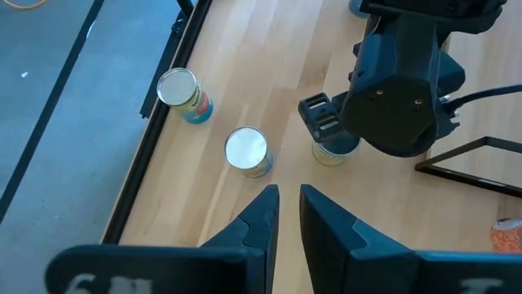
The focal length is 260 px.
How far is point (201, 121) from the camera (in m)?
0.523
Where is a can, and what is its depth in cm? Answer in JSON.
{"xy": [182, 94], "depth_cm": 44.3}
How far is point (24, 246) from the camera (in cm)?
139.1
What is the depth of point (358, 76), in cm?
18.2
